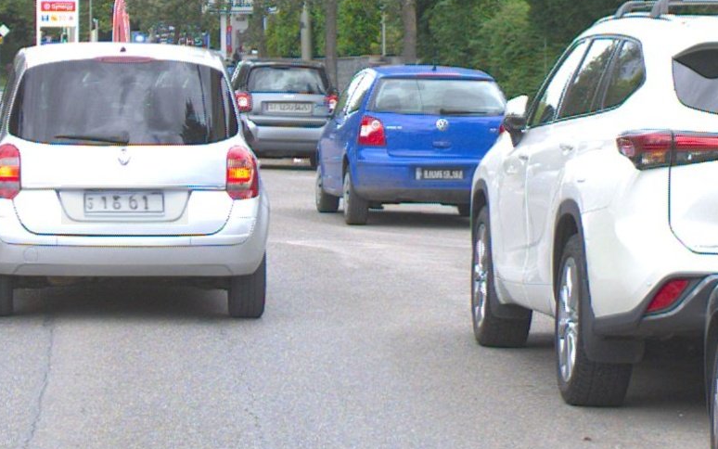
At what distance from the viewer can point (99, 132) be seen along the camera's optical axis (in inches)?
668

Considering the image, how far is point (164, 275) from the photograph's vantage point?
17.1 m

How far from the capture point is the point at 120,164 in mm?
17055

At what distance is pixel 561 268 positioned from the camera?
15034mm

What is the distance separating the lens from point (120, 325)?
18011 mm

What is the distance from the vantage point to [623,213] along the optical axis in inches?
530

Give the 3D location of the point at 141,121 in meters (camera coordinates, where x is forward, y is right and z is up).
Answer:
(17.05, -1.17, 0.55)

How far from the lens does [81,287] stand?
17.1 m

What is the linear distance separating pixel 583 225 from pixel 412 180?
14.3 meters

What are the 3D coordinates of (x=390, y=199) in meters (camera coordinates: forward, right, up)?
(28.73, 0.28, 0.22)

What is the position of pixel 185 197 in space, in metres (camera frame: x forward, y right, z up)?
(17.05, -0.93, 0.15)

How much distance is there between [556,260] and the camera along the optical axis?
600 inches

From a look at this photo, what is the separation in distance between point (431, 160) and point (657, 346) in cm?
1556

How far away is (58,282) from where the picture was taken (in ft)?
55.9
